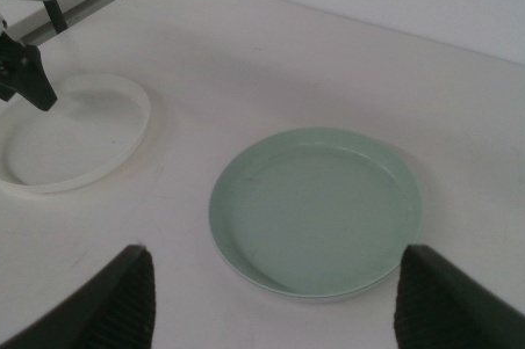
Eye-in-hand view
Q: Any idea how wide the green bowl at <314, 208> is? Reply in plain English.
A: It's about 7.3in across.
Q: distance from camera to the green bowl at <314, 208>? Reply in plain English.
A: I'd say 18.8in.
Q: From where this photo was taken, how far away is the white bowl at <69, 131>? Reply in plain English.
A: I'd say 24.2in.
